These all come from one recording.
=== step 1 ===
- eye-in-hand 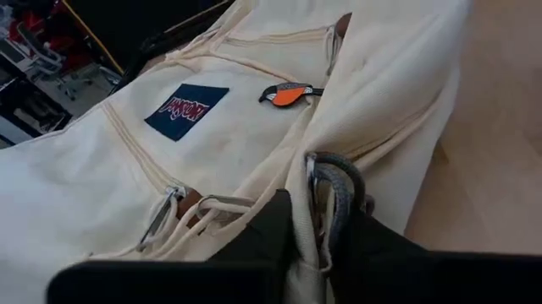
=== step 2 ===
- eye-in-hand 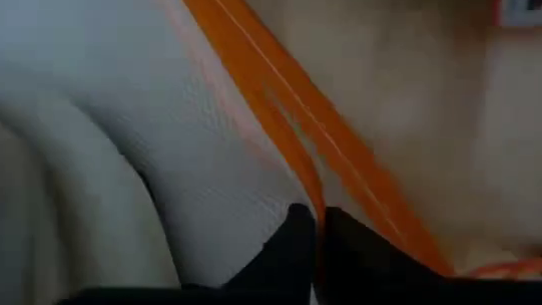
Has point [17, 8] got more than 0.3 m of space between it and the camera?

No

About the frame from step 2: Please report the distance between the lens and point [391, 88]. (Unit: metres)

0.145 m

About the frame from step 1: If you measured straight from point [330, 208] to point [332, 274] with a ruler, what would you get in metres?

0.019 m

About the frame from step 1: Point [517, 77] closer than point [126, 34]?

Yes

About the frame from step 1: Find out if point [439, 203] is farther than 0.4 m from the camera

No

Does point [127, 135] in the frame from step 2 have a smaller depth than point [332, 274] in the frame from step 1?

No

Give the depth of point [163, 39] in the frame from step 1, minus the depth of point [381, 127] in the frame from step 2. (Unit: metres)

0.503 m

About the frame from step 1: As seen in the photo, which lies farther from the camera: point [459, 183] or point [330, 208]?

Point [459, 183]

